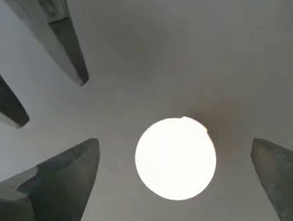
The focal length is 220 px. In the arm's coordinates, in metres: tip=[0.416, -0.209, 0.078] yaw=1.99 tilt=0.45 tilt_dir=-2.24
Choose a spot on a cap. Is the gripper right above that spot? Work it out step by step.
Cap: at (175, 157)
Spot straight below the gripper: (181, 148)
Offset right in the picture ≈ -0.004 m
Offset up in the picture ≈ -0.006 m
Picture right, in the arm's axes = (cos(yaw), sin(yaw)) = (cos(1.99), sin(1.99)) = (-0.407, 0.913)
Picture up, in the arm's axes = (-sin(yaw), cos(yaw)) = (-0.913, -0.407)
Move = offset right × picture right + offset up × picture up = -0.004 × (-0.407, 0.913) + (-0.006) × (-0.913, -0.407) = (0.007, -0.001) m
Target = tip + move = (0.416, -0.209) + (0.007, -0.001) = (0.423, -0.210) m
Length of the move = √(0.007² + (-0.001)²) = 0.007 m
Lined up (within 0.02 m)? 0.007 < 0.02, so yes
